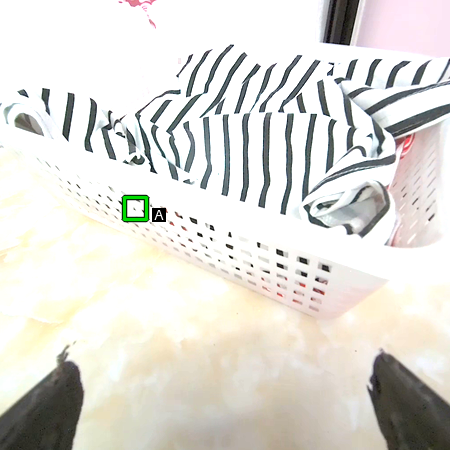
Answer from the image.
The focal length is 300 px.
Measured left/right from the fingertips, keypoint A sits 5.9 cm left.
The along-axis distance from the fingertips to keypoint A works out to 11.6 cm.
